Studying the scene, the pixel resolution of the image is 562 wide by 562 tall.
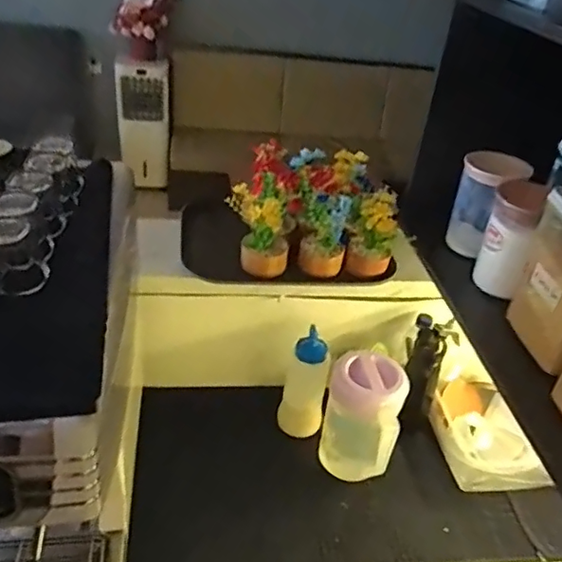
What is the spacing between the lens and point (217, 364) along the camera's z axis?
1.10 m

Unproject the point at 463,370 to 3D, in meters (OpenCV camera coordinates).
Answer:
(0.392, 0.191, 1.181)

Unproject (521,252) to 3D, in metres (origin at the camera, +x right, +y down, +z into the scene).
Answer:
(0.326, -0.038, 0.755)

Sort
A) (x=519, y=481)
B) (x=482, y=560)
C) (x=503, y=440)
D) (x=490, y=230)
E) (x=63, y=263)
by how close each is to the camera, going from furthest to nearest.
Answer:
(x=503, y=440)
(x=519, y=481)
(x=482, y=560)
(x=490, y=230)
(x=63, y=263)

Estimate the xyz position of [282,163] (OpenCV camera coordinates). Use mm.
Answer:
(4, -219, 1060)

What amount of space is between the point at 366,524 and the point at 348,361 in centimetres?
28.4

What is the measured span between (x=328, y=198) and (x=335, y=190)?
40 mm

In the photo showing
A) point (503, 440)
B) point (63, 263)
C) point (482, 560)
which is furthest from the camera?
point (503, 440)

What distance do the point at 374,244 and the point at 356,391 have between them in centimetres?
26.6

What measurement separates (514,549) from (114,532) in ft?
2.16

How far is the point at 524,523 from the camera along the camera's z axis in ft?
3.15

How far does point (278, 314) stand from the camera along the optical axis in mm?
1055

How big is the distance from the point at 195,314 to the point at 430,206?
451mm

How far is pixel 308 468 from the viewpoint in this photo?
3.327 feet

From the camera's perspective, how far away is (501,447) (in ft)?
3.61

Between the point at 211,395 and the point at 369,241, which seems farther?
the point at 211,395

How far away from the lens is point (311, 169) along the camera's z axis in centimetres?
104.4

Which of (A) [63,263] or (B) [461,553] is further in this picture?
(B) [461,553]

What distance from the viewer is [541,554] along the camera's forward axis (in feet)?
2.99

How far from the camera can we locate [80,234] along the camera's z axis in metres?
0.61

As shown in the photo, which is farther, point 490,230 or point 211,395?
point 211,395

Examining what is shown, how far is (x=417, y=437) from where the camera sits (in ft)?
3.61

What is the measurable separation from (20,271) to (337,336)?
2.229ft
